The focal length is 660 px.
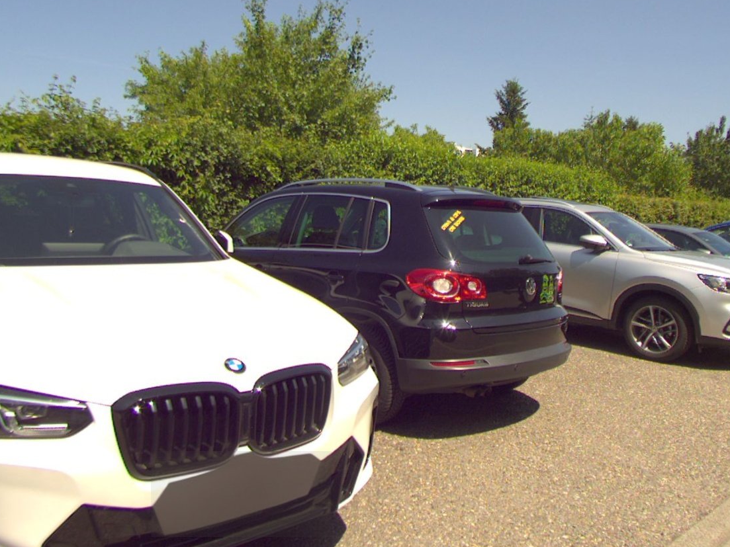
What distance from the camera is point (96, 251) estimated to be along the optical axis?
3483 millimetres

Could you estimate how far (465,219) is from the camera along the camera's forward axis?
448 cm

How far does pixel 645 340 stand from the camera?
23.8ft

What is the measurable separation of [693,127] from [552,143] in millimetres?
14904

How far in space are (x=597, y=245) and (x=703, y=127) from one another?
2811 cm

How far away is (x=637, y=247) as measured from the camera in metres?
7.40

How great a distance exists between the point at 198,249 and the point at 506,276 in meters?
1.98

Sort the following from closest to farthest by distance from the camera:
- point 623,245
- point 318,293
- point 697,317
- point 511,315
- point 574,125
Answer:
1. point 318,293
2. point 511,315
3. point 697,317
4. point 623,245
5. point 574,125

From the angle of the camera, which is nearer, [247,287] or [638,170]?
[247,287]

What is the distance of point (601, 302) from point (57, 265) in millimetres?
6151

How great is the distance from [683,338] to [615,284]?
867 millimetres

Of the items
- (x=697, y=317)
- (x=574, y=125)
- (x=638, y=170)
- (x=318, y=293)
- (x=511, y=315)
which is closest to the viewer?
(x=318, y=293)

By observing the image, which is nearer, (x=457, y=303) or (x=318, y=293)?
(x=318, y=293)

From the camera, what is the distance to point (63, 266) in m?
2.91

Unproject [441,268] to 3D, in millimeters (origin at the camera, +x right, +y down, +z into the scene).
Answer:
(482, -34, 4191)

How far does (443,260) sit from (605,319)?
4.02m

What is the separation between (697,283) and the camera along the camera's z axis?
686 centimetres

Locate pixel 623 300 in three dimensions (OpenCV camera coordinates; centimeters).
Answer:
(287, 28, 740)

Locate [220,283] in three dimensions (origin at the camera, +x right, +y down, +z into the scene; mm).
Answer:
(-665, 43, 3016)

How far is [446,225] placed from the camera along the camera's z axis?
438 centimetres

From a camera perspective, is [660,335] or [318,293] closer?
[318,293]

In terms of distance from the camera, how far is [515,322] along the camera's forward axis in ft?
14.3

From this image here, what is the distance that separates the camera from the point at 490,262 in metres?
4.39
